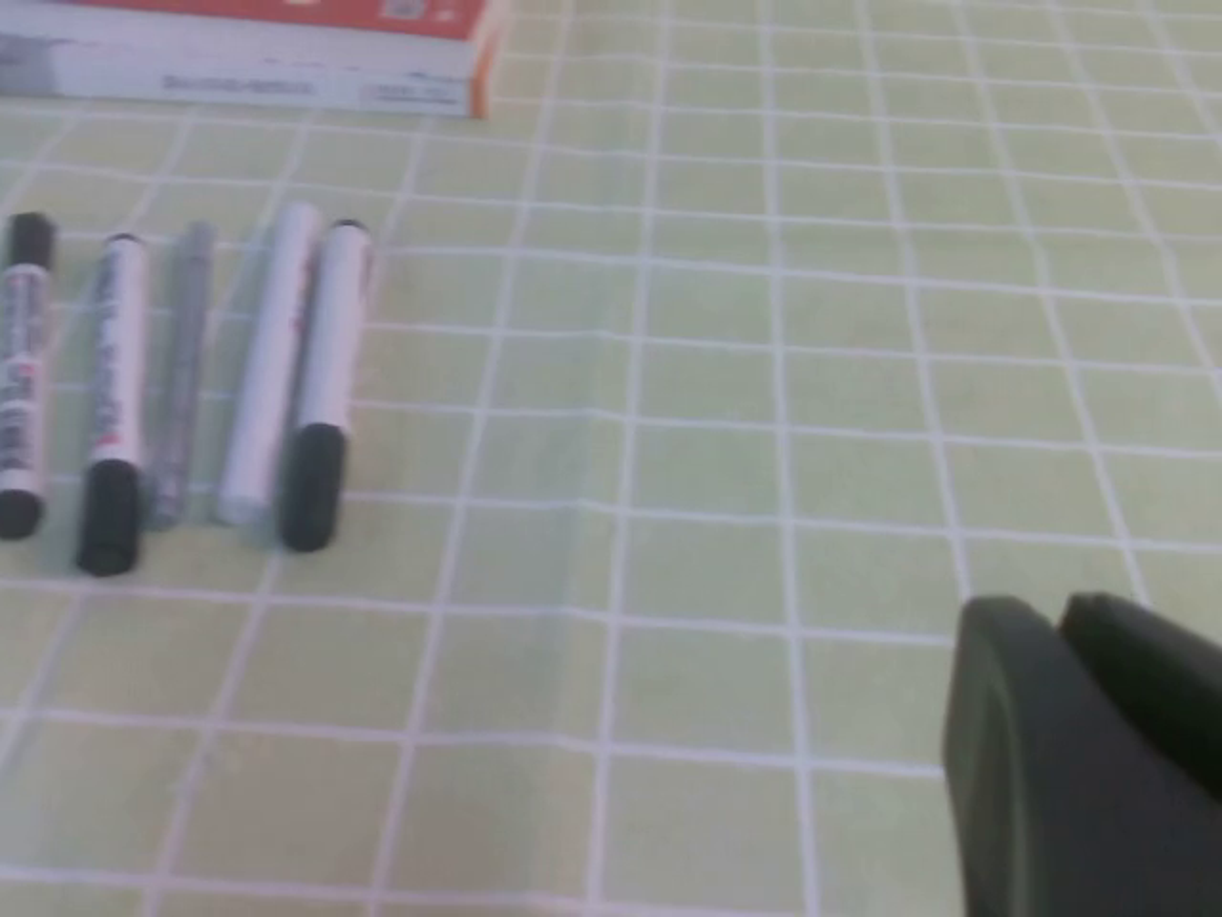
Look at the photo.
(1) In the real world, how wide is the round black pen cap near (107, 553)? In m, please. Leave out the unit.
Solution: 0.015
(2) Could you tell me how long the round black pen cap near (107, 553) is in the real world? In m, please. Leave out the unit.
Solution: 0.034
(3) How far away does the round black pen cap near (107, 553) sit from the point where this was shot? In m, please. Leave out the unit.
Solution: 0.308
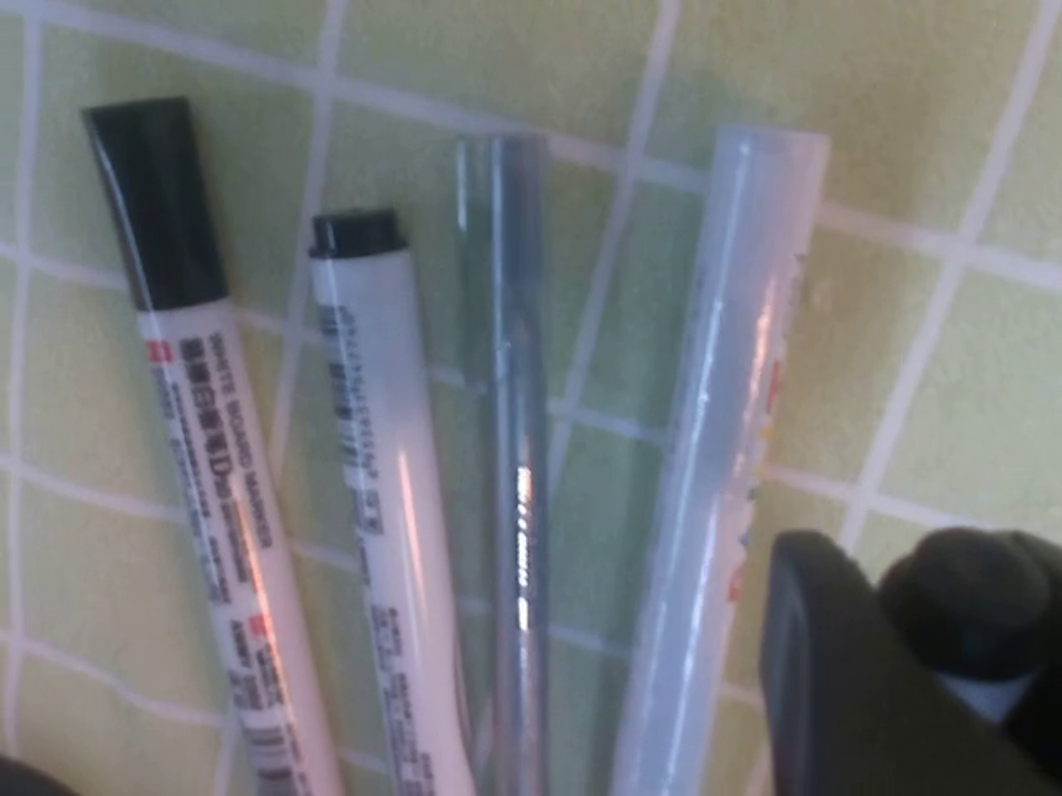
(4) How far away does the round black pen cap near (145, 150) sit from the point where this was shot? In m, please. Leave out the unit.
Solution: 0.154
